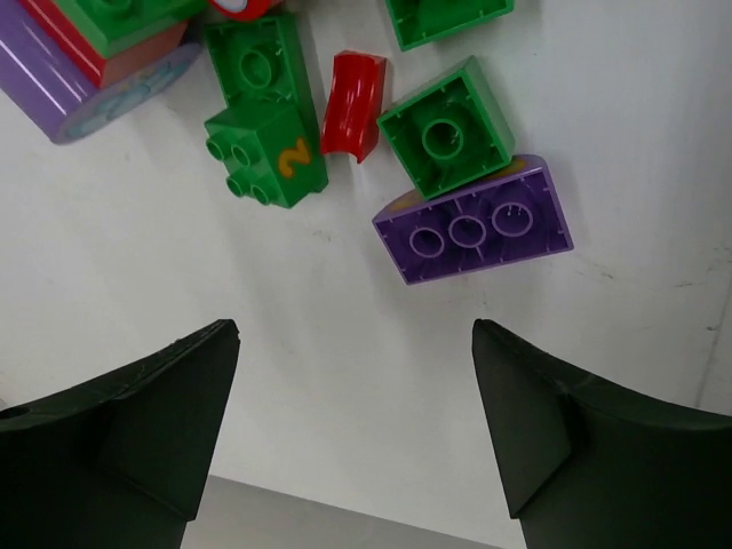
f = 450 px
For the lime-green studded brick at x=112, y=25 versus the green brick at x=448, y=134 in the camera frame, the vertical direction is up.
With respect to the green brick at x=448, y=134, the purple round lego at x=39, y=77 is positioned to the left in the frame.
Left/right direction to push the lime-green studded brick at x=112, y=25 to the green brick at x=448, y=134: right.
